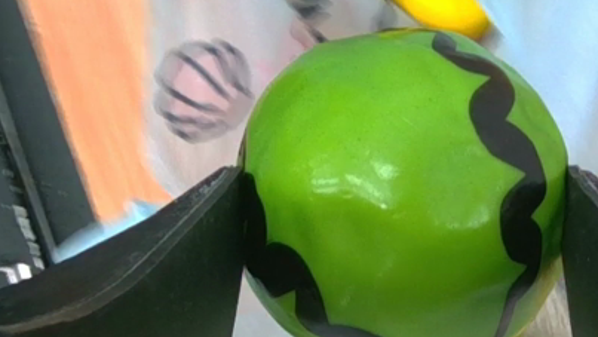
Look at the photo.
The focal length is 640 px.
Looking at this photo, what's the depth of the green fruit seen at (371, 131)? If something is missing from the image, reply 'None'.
Approximately 12.4 cm
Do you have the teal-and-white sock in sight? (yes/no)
No
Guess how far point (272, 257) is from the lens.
Approximately 13.9 cm
